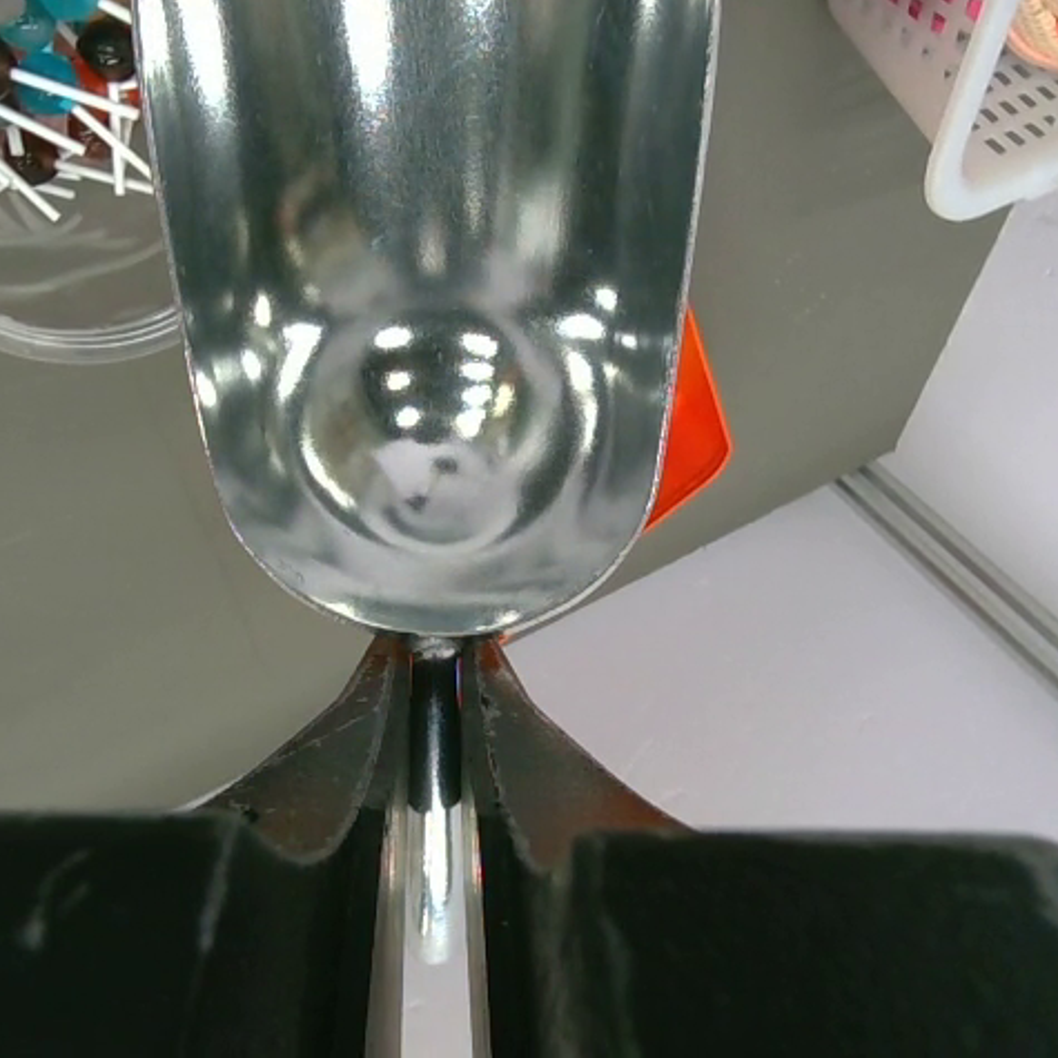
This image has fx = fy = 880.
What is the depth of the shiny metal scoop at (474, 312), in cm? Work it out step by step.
Actual size ≈ 5.9 cm
Edge pixels: (183, 312), (680, 312)
Size in the image = 680 − 183 = 497 px
Distance from the camera = focal length × actual size ÷ size in the image = 880 × 5.9 ÷ 497 = 10.4 cm
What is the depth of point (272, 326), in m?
0.103
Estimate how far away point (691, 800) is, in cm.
57.9
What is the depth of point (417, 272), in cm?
10.3
